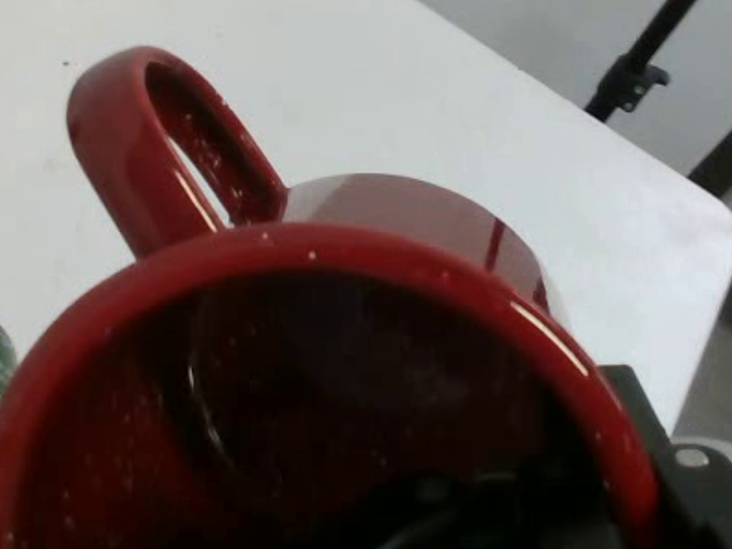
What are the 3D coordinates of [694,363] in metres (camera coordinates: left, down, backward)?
(-0.181, 0.049, -0.611)

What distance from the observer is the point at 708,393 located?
162.1 centimetres

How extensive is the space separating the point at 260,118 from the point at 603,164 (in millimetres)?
213

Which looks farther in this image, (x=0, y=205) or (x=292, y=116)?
(x=292, y=116)

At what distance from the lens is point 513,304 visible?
0.458 feet

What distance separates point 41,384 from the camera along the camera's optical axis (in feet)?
0.473

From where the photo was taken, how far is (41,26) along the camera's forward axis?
0.582m

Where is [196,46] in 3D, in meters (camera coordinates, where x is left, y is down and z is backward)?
(0.091, -0.123, -0.612)

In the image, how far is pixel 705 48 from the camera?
3.259 feet

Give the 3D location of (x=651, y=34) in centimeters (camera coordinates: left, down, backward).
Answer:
(-20.3, -17.1, -79.3)

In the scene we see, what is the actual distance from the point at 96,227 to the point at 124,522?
14.20 inches

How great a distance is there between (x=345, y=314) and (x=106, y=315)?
0.267ft

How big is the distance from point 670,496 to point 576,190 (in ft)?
1.717

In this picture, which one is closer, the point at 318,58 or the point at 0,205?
the point at 0,205

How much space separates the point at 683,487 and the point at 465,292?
38 millimetres

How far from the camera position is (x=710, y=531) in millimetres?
125

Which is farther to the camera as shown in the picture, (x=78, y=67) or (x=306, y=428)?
(x=78, y=67)

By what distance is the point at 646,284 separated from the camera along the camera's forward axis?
63.0cm

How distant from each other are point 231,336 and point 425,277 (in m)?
0.084

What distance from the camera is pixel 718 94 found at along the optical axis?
40.27 inches

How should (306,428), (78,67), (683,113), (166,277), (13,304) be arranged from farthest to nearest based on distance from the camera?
(683,113) → (78,67) → (13,304) → (306,428) → (166,277)

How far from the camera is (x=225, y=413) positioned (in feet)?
0.710

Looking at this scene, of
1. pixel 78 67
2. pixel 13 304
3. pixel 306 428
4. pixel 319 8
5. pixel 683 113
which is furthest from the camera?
pixel 683 113
